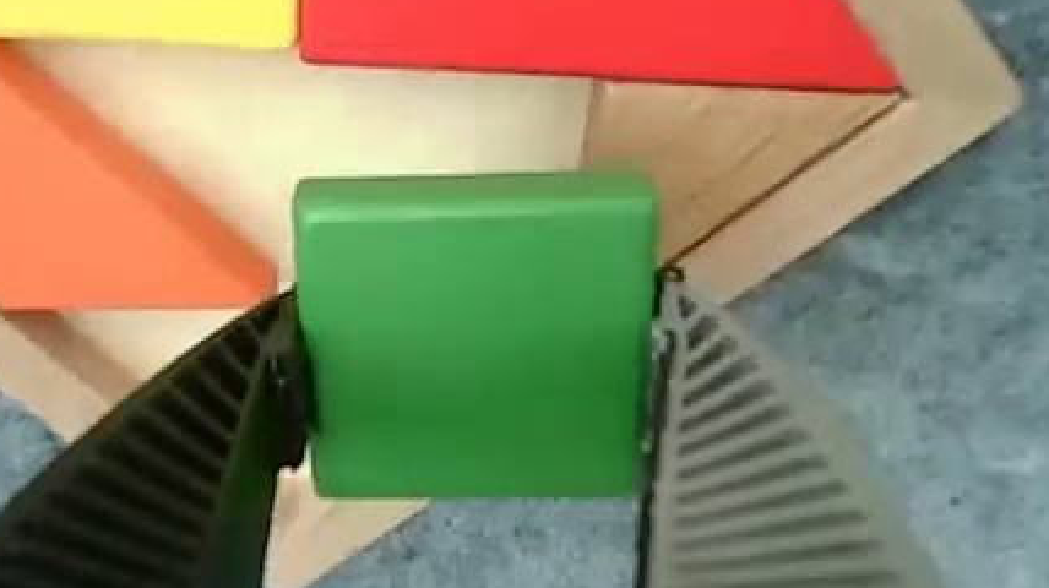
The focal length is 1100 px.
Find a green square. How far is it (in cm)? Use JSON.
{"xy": [476, 309], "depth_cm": 11.7}
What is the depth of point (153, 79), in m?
0.134
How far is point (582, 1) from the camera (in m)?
0.121
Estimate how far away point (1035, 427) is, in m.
0.162
